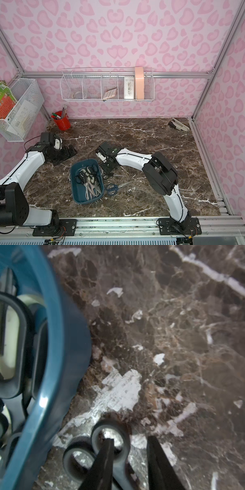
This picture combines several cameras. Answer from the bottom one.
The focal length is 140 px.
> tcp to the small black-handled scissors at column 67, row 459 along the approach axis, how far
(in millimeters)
12
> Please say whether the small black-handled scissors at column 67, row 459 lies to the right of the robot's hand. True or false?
false
